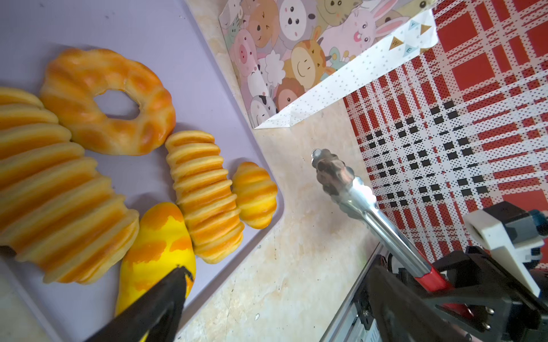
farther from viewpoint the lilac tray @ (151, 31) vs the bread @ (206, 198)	The lilac tray.
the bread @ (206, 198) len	14.0 centimetres.
